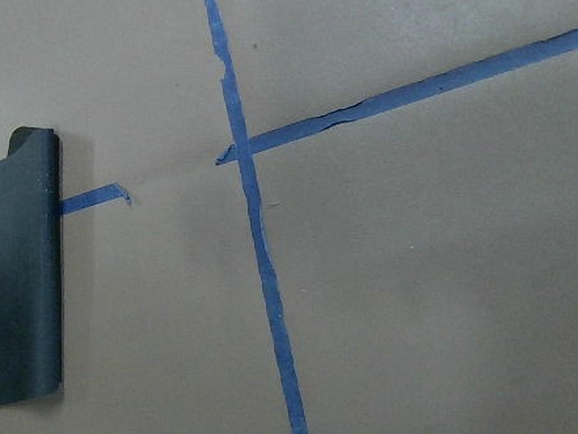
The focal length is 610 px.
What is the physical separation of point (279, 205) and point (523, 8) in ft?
0.526

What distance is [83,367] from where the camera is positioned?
380 mm

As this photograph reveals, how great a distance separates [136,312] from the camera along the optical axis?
14.59 inches

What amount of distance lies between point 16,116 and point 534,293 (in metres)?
0.347

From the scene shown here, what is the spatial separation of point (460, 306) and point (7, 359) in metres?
0.290

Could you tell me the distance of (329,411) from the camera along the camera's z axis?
328 millimetres

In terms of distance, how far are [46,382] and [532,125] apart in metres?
0.321

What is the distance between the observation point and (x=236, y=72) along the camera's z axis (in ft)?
1.192

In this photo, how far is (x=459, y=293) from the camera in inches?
12.31

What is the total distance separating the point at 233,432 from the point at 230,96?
0.197m

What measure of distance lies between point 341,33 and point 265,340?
17.8 cm

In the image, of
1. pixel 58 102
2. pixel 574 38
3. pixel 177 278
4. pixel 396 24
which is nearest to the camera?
pixel 574 38

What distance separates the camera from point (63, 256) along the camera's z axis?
0.392 meters

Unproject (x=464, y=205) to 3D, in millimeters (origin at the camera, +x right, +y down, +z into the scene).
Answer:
(89, -6, 316)

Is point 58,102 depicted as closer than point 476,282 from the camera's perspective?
No

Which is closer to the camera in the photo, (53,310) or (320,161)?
(320,161)

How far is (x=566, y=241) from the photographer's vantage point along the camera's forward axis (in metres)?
0.300

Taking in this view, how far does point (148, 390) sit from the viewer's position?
1.193ft

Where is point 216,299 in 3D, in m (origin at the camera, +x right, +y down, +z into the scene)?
(-0.043, 0.049, 0.354)

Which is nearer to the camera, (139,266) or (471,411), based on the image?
(471,411)

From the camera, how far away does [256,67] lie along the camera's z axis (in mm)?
359

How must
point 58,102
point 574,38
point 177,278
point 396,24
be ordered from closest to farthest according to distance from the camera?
point 574,38 < point 396,24 < point 177,278 < point 58,102

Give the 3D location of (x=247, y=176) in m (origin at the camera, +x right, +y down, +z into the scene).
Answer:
(-0.025, -0.024, 0.355)
